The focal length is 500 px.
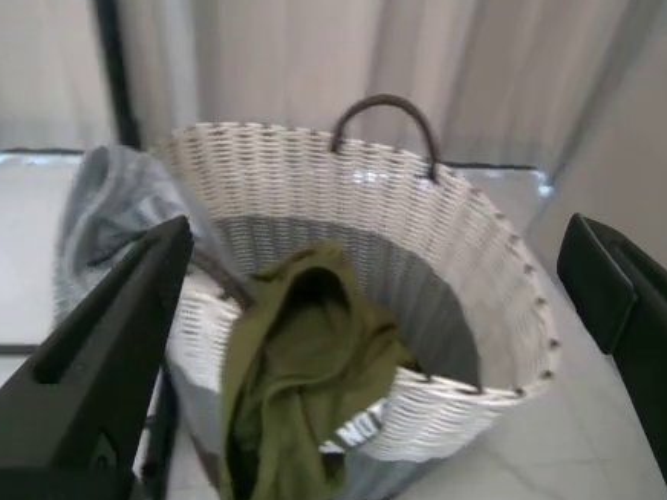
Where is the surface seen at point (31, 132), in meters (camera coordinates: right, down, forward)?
(-0.783, -0.305, 1.279)

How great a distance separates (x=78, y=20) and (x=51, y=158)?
14.97 inches

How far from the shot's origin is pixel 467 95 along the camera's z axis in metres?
1.32

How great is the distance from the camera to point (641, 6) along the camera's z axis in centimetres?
115.6

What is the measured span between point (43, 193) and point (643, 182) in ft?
4.38

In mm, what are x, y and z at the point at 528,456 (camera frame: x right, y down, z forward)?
(325, 345, 826)

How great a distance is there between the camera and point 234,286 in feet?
1.27

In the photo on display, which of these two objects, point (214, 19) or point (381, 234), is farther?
point (214, 19)

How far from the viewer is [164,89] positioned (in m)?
1.19

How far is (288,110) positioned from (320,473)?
107.2 centimetres

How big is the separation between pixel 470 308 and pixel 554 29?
0.95 metres

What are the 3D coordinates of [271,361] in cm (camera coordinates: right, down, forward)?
(-4.6, 8.2, 36.6)

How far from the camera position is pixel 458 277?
2.029 feet

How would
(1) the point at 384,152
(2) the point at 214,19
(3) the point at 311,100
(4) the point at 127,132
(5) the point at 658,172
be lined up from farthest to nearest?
1. (3) the point at 311,100
2. (2) the point at 214,19
3. (5) the point at 658,172
4. (1) the point at 384,152
5. (4) the point at 127,132

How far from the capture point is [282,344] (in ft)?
1.21

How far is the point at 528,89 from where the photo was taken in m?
1.32

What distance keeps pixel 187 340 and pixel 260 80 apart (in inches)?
36.77

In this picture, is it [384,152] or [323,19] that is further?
[323,19]

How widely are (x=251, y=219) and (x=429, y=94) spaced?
2.419ft

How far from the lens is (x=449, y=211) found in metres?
0.60

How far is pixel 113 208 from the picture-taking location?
0.38 meters

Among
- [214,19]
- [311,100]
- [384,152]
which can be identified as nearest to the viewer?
[384,152]

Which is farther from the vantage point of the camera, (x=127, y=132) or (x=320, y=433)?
(x=127, y=132)
